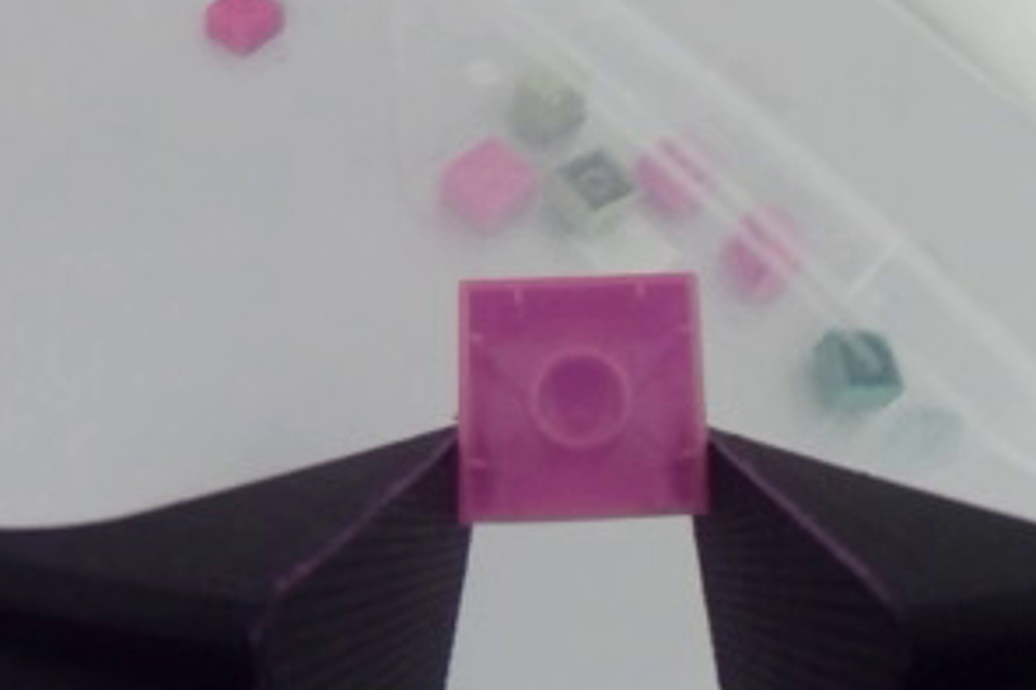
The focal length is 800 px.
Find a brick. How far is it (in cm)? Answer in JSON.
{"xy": [582, 390], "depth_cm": 9.6}
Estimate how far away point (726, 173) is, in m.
0.174
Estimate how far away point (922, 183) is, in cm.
32.7
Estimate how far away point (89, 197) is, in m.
0.313
